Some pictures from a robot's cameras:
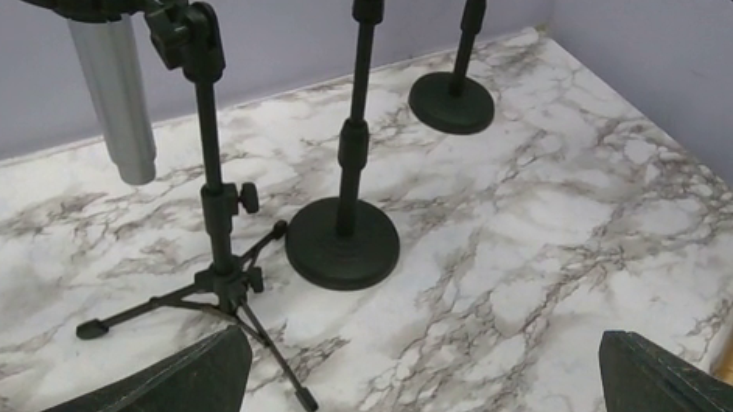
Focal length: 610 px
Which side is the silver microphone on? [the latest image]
Left.
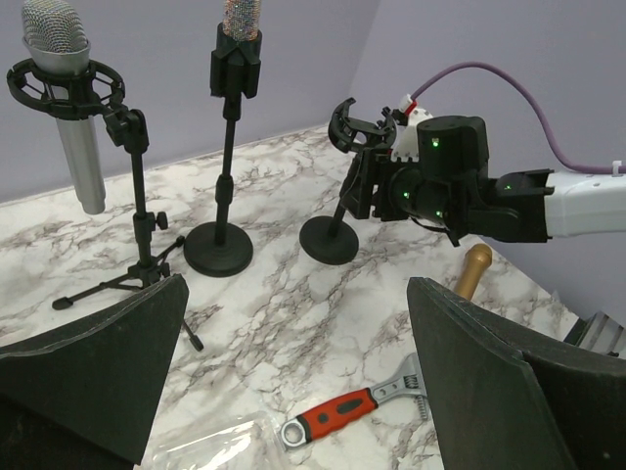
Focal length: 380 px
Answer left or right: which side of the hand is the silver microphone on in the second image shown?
Left.
